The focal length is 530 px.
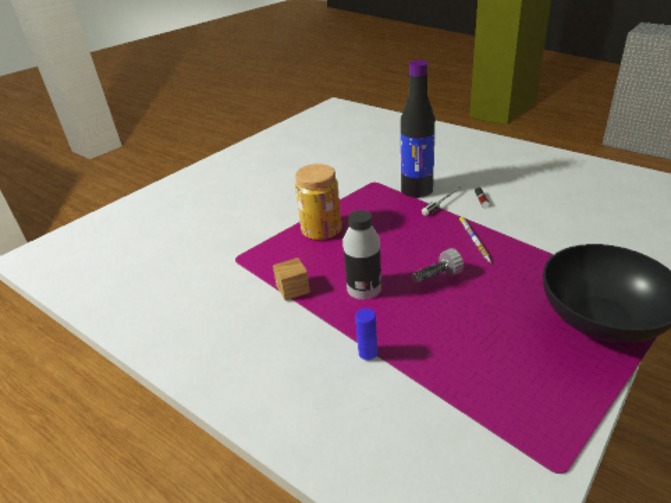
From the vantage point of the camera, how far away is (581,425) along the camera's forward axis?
21.17 inches

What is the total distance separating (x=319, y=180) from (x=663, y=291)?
0.49m

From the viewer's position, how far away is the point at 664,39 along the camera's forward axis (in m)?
2.22

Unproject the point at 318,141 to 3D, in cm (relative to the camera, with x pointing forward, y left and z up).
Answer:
(118.4, 3.8, 24.7)

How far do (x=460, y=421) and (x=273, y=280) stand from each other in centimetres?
34.6

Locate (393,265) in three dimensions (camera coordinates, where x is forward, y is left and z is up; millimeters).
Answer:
(789, -88, -21)

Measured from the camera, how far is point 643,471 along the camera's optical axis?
47.51 inches

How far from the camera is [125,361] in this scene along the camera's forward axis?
2.231 feet

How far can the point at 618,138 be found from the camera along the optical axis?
254.7 cm

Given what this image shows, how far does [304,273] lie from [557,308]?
33.4 centimetres

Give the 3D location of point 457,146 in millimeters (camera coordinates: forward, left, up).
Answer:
(1112, -262, 225)

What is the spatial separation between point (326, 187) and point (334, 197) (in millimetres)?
24

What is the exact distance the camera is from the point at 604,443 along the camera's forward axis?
521 millimetres

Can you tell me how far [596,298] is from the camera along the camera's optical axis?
685mm

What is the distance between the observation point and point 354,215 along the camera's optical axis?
0.68m

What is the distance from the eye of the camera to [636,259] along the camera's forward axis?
0.68 metres

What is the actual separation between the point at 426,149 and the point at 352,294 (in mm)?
312
